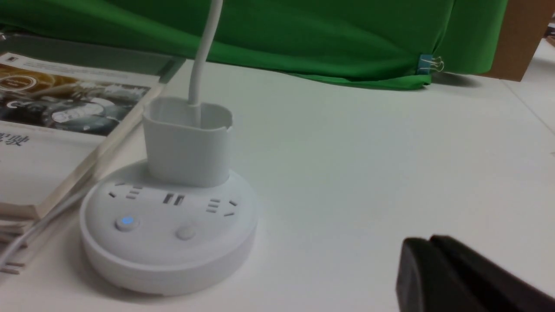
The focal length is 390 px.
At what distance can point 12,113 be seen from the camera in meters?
0.37

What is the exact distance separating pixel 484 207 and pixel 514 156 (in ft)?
0.45

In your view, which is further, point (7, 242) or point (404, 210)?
point (404, 210)

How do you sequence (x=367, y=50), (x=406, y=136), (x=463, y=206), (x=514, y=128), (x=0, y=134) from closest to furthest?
(x=0, y=134) → (x=463, y=206) → (x=406, y=136) → (x=514, y=128) → (x=367, y=50)

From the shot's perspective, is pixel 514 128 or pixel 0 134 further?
pixel 514 128

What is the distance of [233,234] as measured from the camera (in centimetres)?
29.0

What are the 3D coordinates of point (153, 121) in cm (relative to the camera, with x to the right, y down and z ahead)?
(-10.0, -3.1, 29.8)

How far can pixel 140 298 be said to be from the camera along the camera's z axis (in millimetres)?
268

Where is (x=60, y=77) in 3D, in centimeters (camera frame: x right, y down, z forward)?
(-25.7, -9.7, 45.1)

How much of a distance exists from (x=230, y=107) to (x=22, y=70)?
0.797 feet

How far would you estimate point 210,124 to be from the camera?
326mm

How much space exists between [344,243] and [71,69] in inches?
15.10

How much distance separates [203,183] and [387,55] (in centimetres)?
42.6

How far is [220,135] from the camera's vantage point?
30.2cm

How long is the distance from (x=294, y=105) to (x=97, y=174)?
281 mm

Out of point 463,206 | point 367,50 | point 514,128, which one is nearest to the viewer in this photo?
point 463,206

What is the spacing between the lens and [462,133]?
1.756 ft

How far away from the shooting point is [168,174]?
0.32 meters

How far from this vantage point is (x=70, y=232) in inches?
12.13

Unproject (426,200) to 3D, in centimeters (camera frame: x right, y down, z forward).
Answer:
(14.4, 3.8, 40.3)

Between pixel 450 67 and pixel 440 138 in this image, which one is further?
pixel 450 67

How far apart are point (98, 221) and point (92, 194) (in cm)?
3.6

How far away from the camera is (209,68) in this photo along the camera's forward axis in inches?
24.60
